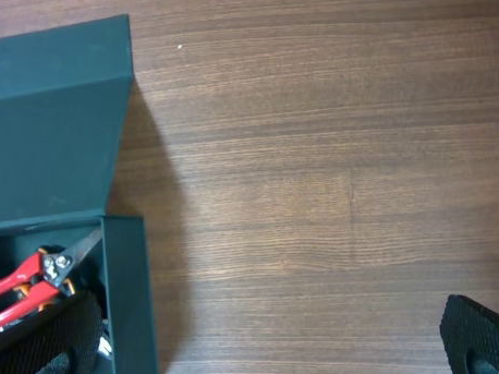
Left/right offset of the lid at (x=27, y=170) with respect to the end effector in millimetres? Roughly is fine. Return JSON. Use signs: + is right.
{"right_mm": -248}

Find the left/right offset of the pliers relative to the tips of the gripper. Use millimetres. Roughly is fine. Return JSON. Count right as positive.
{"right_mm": -227}

